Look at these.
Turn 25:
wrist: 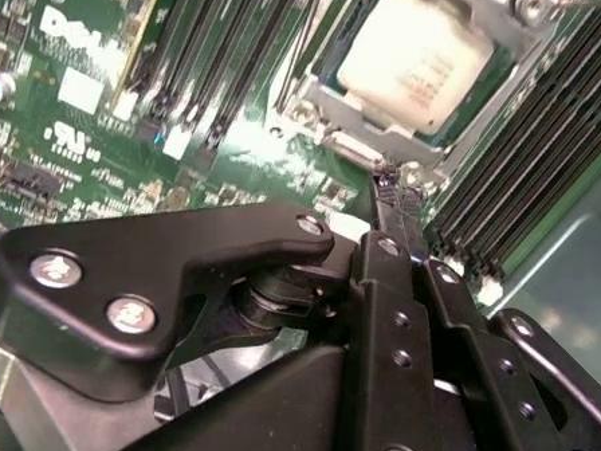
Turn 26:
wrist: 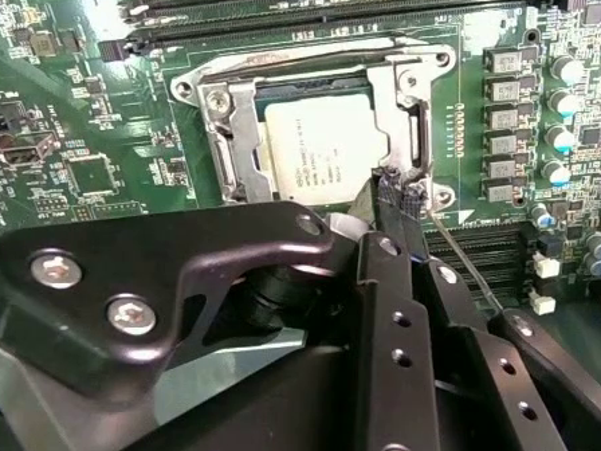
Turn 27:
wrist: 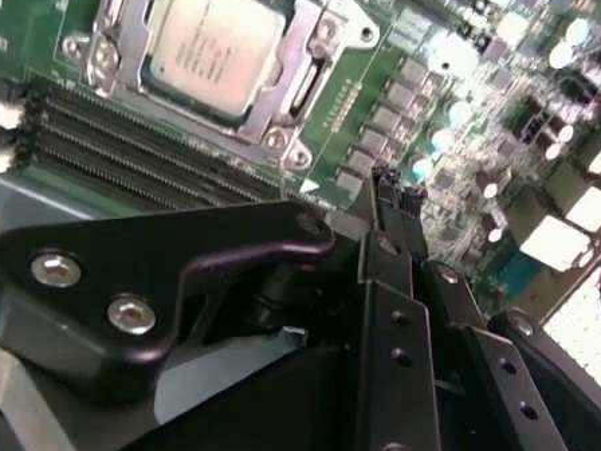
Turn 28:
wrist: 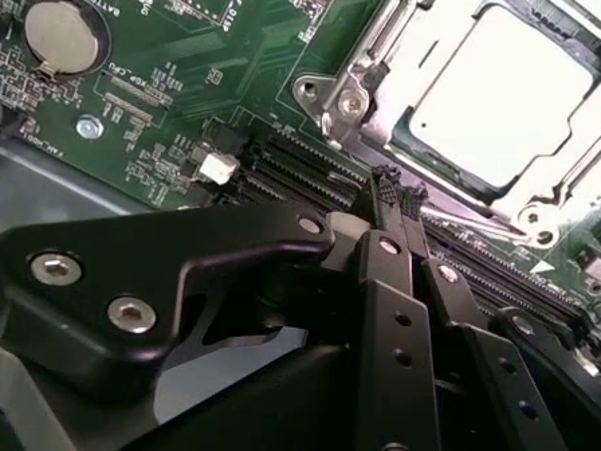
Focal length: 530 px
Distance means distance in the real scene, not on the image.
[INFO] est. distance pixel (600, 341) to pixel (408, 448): 146 millimetres
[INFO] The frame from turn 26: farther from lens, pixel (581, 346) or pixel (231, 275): pixel (581, 346)
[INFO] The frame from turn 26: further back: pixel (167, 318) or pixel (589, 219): pixel (589, 219)
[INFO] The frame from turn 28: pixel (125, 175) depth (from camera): 179 millimetres
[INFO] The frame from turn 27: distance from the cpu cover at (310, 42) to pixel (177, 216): 119 millimetres
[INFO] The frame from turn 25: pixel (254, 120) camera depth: 196 millimetres
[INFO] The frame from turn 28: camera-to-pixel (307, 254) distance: 108 millimetres
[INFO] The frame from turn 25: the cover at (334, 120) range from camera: 188 millimetres
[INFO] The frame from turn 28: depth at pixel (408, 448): 66 millimetres
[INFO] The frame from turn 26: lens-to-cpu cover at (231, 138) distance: 202 millimetres
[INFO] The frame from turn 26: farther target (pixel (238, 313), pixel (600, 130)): pixel (600, 130)
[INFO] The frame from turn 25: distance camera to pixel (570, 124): 189 millimetres
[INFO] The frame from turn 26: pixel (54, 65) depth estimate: 197 millimetres
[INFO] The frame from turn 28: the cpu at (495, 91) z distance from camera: 147 millimetres
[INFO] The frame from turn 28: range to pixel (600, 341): 178 millimetres
